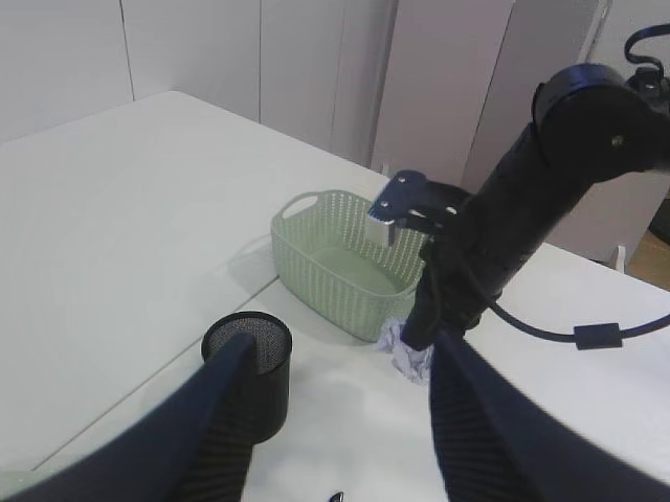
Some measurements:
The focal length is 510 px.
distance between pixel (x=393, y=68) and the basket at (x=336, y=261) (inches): 54.7
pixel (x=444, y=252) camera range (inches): 16.3
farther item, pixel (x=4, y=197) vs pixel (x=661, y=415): pixel (x=4, y=197)
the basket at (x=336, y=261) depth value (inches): 29.1
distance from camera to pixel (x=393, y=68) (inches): 76.5
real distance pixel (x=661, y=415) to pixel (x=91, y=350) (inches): 25.2
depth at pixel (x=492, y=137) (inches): 78.2
